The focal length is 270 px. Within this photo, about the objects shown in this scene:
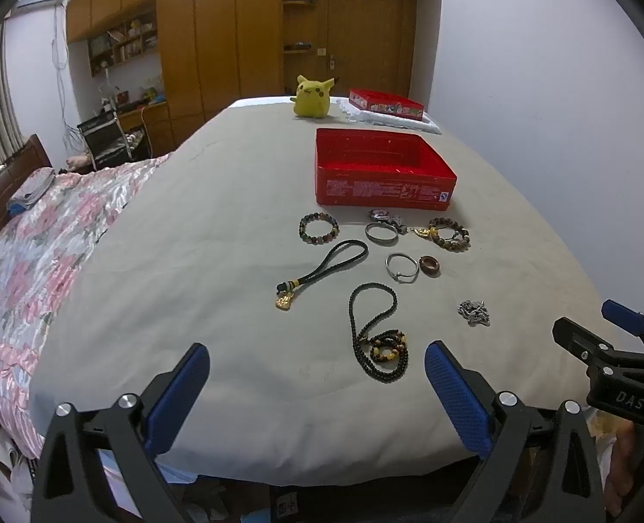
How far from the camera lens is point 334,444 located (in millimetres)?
193

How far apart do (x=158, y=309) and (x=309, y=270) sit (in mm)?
200

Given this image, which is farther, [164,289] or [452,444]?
[164,289]

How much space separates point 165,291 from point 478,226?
0.516 m

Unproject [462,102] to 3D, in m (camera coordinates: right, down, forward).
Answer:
(1.035, -1.180, 1.509)

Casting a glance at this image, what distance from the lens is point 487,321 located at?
0.921 feet

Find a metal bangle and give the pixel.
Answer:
[381,233]

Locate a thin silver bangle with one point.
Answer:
(401, 267)

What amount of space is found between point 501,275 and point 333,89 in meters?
2.820

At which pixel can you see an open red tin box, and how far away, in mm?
[383, 189], 423 mm

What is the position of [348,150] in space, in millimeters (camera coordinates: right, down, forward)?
(61, -261, 585)

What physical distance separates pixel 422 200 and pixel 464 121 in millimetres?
1673

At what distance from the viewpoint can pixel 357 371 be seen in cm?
24.3

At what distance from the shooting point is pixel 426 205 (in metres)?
0.444

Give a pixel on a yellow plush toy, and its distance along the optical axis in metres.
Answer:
(313, 97), 0.779 metres

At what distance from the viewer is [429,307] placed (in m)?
0.298

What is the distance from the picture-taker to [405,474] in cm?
18.0

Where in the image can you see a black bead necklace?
(376,337)

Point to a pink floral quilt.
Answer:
(36, 250)

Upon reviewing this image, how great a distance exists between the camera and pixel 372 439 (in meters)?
0.196

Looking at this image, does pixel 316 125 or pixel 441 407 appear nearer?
pixel 441 407

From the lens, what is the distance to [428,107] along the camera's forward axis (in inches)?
81.76

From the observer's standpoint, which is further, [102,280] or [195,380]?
[102,280]
